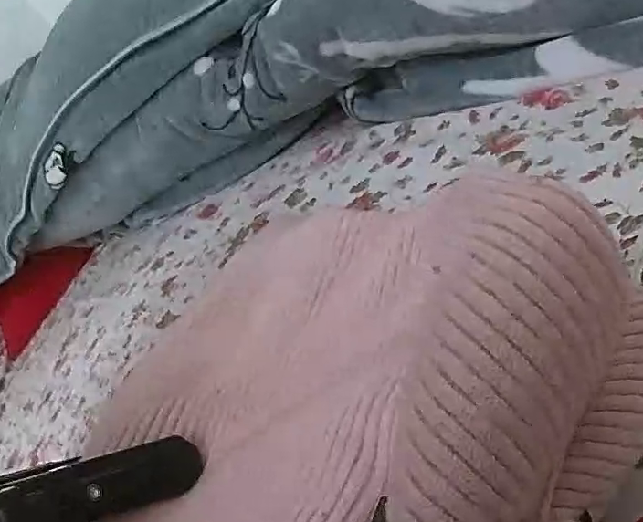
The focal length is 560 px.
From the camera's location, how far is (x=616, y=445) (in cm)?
9.0

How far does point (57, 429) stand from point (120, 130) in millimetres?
299

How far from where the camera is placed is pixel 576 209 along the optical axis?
0.312ft

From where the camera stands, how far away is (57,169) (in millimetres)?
623

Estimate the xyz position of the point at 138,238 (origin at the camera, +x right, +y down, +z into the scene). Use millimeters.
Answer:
(-246, -38, 728)

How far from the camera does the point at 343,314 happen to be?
19.3 cm

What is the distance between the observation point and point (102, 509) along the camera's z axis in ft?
0.504

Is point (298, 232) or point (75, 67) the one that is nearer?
point (298, 232)

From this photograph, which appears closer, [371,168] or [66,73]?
[371,168]

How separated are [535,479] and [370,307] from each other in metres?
0.110

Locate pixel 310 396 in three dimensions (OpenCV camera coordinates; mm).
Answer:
(-4, 41, 172)

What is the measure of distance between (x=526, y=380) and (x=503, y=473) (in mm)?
15

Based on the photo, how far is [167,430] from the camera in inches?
7.63

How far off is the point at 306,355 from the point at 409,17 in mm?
251

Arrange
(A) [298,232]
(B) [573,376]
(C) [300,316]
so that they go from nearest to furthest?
(B) [573,376], (C) [300,316], (A) [298,232]

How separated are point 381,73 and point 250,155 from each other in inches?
7.23

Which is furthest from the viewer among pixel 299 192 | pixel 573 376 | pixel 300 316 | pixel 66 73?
pixel 66 73

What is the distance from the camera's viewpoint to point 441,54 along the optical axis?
0.370m

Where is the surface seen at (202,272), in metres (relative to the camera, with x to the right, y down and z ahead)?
(-0.097, 0.006, 0.452)

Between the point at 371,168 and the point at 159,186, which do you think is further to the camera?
the point at 159,186

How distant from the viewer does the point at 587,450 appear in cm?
9.0

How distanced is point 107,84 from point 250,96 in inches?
6.99

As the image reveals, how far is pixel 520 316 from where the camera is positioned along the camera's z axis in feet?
0.280
